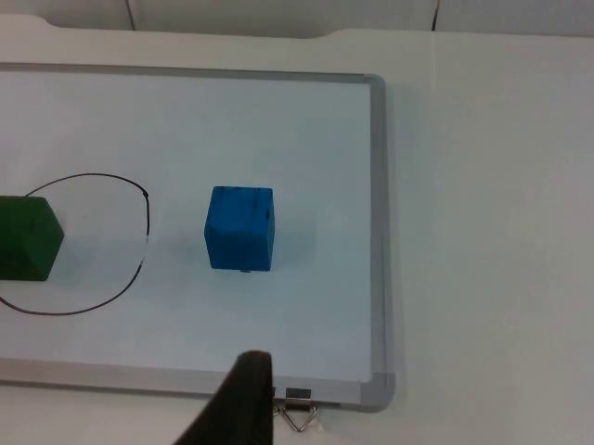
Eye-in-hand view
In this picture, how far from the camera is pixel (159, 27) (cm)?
Approximately 76.9 cm.
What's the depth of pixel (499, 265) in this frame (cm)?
48.1 cm.
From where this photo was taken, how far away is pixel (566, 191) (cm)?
I'd estimate 53.5 cm.
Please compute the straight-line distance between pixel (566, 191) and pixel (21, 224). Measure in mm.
My estimate is 477 mm.
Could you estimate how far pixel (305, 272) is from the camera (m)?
Its depth is about 0.474 m.
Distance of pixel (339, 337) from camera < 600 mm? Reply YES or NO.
YES
